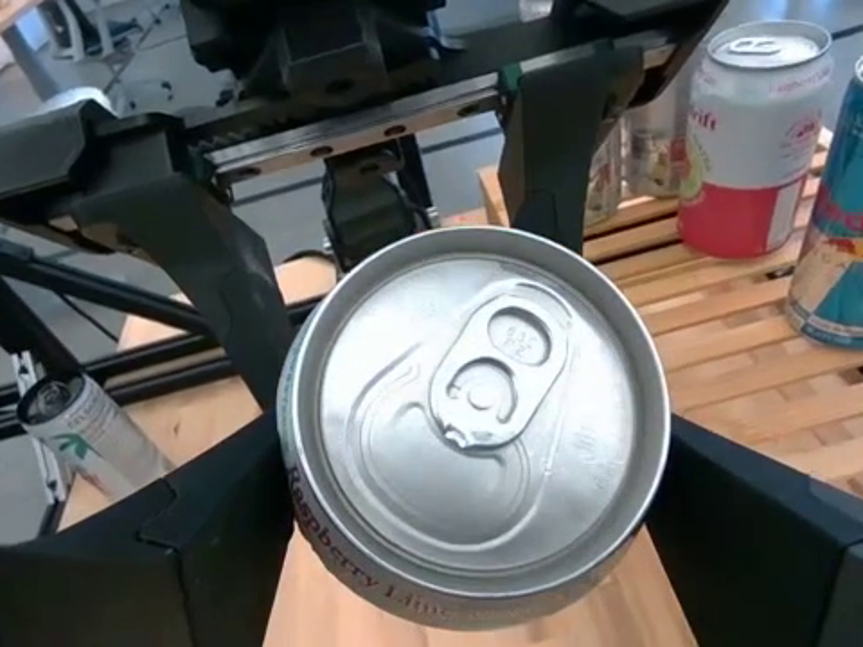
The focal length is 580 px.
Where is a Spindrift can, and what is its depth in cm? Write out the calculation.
Pixel: (477, 412)
Edges: (287, 462), (663, 391)
Size in pixels = sqrt((663 - 287)^2 + (462 - 391)^2) = 383 px
True size: about 5.8 cm
Distance = focal length * true size / size in pixels = 580 * 5.8 / 383 = 8.8 cm
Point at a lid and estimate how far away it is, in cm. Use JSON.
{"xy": [775, 44], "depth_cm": 29.1}
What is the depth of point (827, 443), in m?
0.270
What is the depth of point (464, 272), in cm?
9.5
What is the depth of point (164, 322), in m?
0.579
